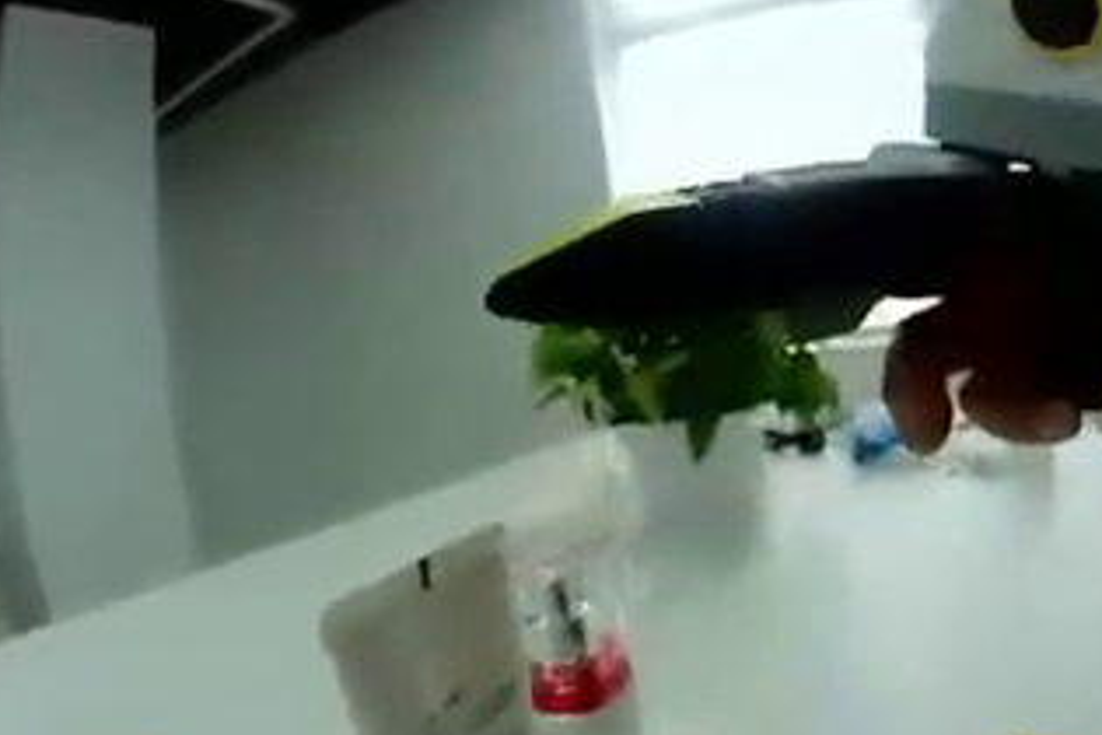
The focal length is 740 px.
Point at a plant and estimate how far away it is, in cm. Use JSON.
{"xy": [697, 372], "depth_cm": 77.3}
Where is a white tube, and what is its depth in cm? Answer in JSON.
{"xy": [428, 652], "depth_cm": 13.8}
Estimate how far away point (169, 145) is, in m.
3.528
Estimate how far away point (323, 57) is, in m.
2.948
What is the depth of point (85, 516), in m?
2.201
